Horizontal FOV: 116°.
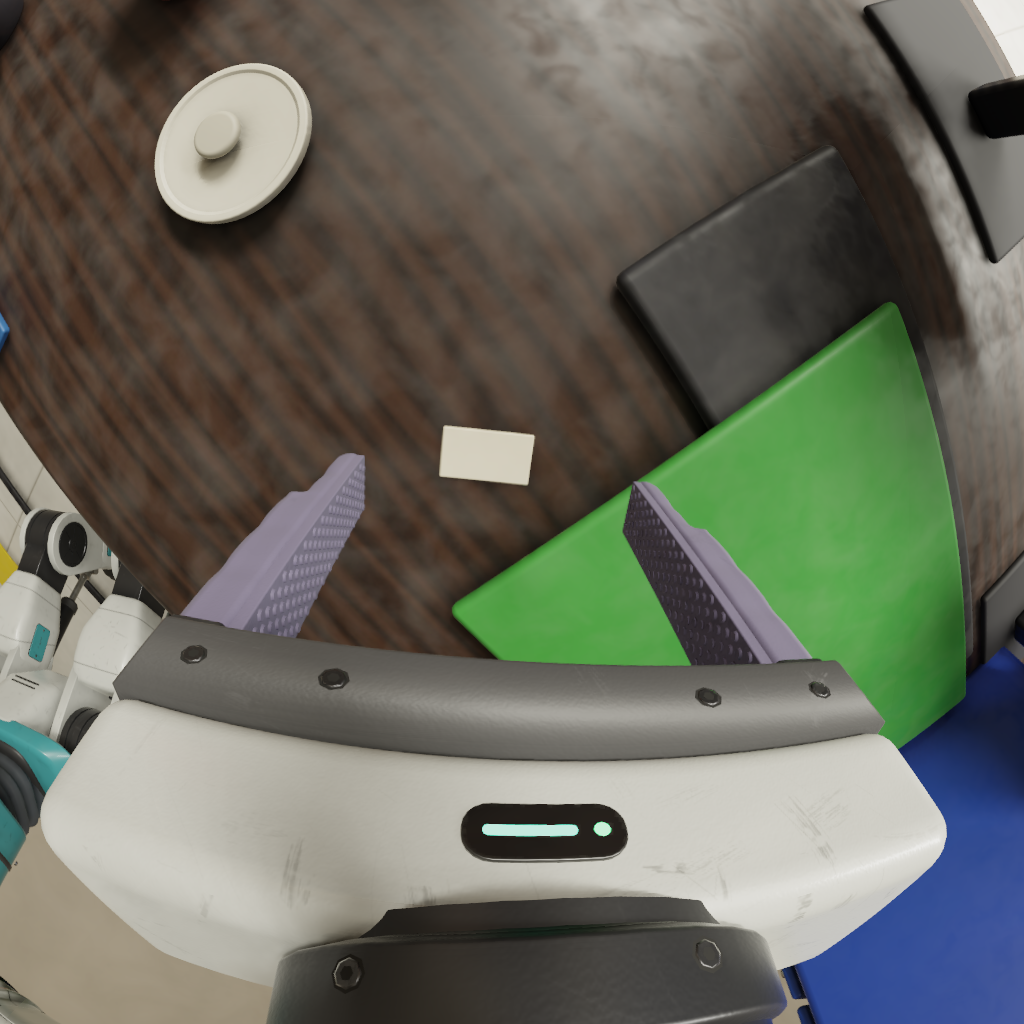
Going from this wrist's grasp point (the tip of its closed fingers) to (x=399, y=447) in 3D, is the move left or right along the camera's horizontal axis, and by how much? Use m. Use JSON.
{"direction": "left", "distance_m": 0.069}

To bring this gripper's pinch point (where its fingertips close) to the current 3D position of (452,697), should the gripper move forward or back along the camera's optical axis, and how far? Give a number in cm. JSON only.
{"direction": "back", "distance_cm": 13.9}

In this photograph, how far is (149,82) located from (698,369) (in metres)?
0.45

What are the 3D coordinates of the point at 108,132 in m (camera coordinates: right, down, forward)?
(-0.302, -0.284, 0.213)

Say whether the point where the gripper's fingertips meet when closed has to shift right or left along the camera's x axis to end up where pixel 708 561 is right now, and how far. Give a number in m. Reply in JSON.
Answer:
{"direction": "right", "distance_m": 0.065}

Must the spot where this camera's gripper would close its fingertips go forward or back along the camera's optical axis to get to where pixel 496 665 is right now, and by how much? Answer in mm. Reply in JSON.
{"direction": "back", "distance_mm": 131}

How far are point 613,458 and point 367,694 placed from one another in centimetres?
29.3

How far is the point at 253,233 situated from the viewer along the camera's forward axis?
26.4 cm

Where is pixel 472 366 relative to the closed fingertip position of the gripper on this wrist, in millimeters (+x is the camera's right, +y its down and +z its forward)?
(-19, -85, 102)

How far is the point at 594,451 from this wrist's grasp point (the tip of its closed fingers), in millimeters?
146

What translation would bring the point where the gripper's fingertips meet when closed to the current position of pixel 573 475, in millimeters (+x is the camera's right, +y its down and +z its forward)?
(48, -18, 134)

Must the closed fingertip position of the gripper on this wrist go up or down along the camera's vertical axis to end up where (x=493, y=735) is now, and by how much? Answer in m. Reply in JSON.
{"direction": "down", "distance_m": 0.037}

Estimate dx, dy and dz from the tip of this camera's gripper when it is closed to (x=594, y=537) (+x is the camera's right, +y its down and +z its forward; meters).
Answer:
(0.061, 0.024, 0.124)

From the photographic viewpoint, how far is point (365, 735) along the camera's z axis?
0.06m

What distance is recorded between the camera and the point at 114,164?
8.87 inches

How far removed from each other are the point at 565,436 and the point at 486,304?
0.10 metres

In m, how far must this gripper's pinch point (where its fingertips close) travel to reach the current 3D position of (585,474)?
0.15

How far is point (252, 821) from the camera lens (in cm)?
4.4

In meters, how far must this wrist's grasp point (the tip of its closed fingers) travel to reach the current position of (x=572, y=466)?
0.14

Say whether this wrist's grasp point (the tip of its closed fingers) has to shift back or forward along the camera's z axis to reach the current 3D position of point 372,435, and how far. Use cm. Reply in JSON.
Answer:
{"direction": "forward", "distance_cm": 11.6}
